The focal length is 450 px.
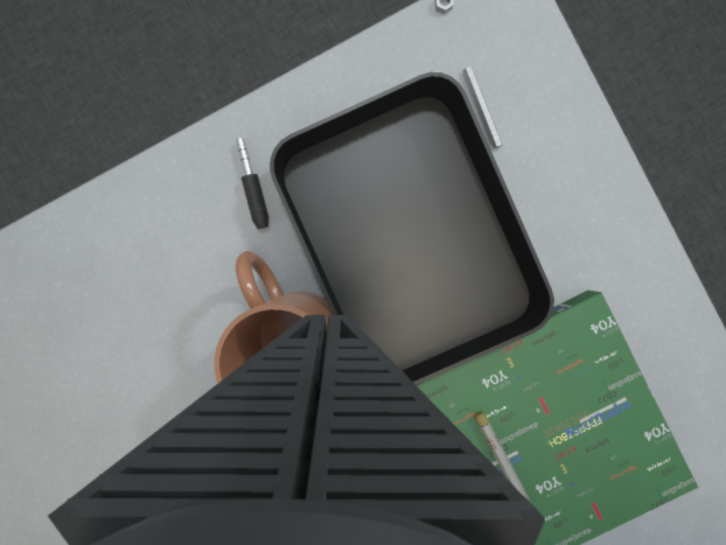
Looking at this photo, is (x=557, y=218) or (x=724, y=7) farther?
(x=724, y=7)

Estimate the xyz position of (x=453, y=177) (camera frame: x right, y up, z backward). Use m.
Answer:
(0.070, 0.074, -0.349)

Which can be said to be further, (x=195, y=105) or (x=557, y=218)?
(x=195, y=105)

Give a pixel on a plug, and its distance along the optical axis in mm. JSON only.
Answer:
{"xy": [252, 189], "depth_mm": 341}

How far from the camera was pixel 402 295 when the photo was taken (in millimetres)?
353

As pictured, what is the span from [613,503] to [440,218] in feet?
0.818

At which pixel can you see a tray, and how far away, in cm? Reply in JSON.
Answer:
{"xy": [413, 226], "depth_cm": 35.1}

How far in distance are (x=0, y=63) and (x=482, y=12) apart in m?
1.479

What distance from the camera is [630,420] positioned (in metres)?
0.335

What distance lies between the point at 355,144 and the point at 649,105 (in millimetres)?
1250

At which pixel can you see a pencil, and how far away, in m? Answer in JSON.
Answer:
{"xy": [498, 452], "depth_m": 0.329}

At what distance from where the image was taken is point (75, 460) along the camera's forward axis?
0.362m

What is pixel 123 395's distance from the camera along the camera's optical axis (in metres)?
0.360

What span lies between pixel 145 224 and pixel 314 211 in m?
0.135

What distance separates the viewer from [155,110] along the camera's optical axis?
125.1 centimetres

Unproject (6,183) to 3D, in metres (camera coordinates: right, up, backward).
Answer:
(-1.006, 0.251, -1.261)

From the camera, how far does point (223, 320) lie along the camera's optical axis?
35.7cm

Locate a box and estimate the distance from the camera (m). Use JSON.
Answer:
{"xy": [571, 423], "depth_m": 0.335}

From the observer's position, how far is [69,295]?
358 mm

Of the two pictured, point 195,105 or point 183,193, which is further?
point 195,105

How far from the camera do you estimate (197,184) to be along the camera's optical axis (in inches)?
13.94
